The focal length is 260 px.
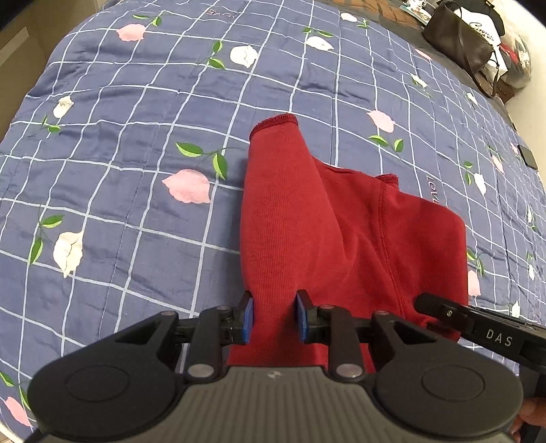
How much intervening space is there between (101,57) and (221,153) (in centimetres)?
30.8

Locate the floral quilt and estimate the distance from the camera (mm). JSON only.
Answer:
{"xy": [137, 153], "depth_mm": 256}

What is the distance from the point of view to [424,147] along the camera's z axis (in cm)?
36.8

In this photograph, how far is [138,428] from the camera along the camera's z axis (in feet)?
0.12

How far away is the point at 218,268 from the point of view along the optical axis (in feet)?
0.80

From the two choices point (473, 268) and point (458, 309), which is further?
point (473, 268)

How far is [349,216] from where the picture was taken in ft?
0.80

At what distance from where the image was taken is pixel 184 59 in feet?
1.00

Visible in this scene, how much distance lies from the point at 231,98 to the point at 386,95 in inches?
10.80

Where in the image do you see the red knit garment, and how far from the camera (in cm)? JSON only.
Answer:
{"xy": [341, 239], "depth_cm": 19.7}

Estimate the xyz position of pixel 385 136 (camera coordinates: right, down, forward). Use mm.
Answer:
(173, -156, 348)

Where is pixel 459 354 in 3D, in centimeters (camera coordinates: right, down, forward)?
(5.6, 3.6, 5.6)

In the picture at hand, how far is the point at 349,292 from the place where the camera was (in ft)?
0.68

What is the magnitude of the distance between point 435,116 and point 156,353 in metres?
0.56

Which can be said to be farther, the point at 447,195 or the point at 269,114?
the point at 447,195

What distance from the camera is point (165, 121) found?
27.4 centimetres

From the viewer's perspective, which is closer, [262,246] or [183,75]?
[262,246]

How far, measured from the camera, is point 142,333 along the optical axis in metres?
0.08

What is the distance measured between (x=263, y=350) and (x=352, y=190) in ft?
0.60
